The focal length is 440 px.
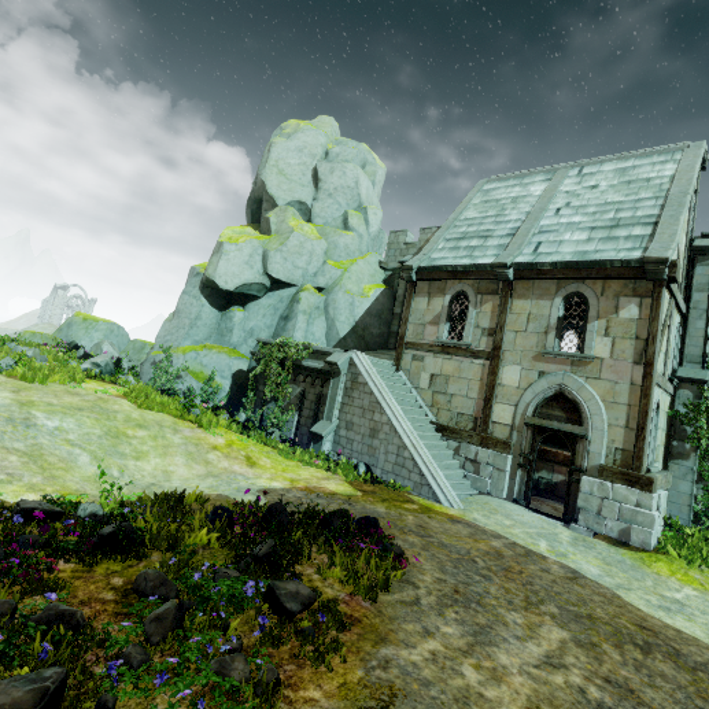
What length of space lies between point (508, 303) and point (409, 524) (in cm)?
817

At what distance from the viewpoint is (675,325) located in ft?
46.8

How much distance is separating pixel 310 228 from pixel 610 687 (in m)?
21.0

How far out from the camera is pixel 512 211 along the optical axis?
1733 centimetres

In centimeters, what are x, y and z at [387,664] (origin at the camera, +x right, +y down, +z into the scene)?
(35, 329, 497)

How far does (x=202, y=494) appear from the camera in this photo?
8.57 meters

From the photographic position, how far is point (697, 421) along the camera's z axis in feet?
46.0

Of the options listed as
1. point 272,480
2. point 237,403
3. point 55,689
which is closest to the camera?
point 55,689

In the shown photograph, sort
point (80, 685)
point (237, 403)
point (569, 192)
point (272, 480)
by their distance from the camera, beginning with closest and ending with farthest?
point (80, 685)
point (272, 480)
point (569, 192)
point (237, 403)

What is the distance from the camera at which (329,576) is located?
6.53 metres

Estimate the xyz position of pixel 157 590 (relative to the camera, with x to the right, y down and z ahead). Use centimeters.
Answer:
(-223, 263, 516)

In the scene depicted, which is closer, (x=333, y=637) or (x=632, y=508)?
(x=333, y=637)

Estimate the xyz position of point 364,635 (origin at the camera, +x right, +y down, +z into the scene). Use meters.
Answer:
(0.11, 3.26, 5.41)

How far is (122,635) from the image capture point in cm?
455

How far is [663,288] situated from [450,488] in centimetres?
798

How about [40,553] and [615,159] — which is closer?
[40,553]

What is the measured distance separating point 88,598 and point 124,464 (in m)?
5.39

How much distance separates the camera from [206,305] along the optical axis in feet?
70.2

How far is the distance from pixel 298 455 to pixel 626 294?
35.3 ft

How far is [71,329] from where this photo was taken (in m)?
21.9

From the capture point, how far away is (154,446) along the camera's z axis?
435 inches

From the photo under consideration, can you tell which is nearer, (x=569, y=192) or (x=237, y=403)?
(x=569, y=192)

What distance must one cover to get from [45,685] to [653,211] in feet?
55.6
